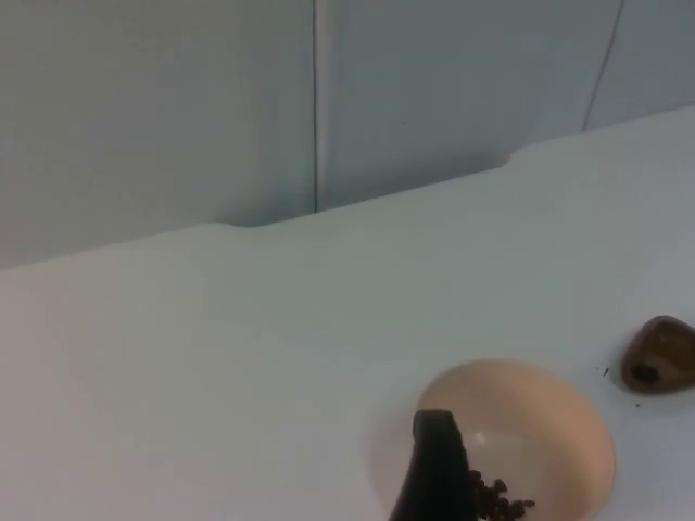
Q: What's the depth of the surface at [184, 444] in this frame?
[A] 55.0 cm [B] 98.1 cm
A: A
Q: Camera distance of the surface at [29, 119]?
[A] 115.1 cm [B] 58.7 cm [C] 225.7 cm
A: B
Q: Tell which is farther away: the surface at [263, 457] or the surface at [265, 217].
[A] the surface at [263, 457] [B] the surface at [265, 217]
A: B
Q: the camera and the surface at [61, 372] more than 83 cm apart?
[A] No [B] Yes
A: A
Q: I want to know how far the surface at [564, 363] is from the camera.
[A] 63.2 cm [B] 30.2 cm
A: A
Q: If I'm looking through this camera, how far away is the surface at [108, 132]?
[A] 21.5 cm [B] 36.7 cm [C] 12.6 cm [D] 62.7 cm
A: D
